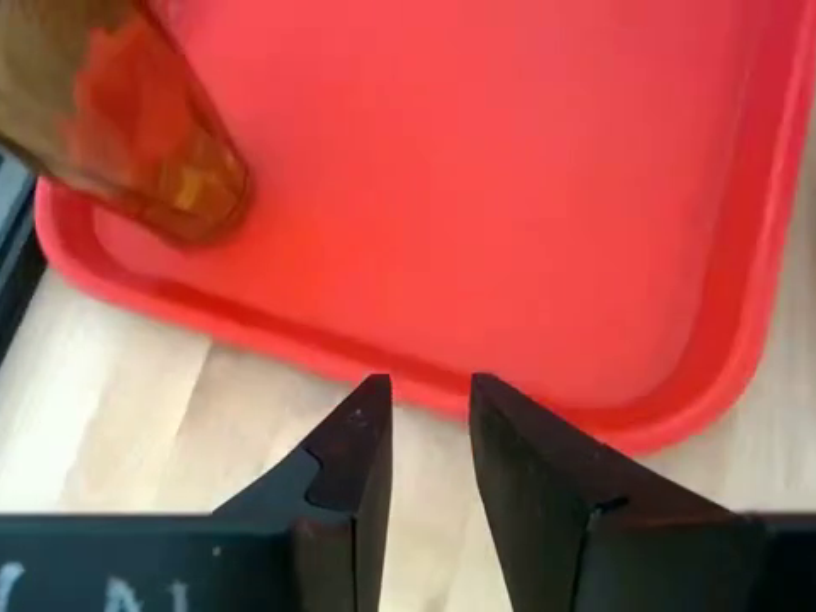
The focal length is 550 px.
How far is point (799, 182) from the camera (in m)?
0.242
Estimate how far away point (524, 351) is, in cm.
24.2
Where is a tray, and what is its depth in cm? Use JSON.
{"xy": [524, 155], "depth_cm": 26.8}
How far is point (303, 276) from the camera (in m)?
0.271
